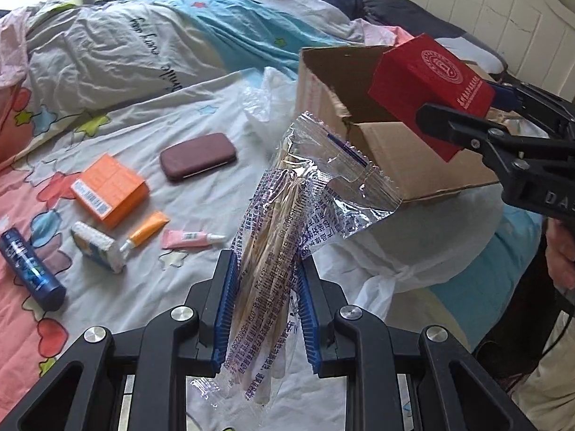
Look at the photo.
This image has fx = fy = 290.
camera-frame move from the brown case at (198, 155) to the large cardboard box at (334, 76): 18.8 cm to the right, 10.7 cm up and 2.6 cm back
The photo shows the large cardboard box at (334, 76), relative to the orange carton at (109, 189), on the right.
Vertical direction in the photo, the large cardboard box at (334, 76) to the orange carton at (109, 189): down.
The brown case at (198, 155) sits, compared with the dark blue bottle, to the right in the photo.
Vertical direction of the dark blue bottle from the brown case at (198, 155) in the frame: down
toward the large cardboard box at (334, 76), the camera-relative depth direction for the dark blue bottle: farther
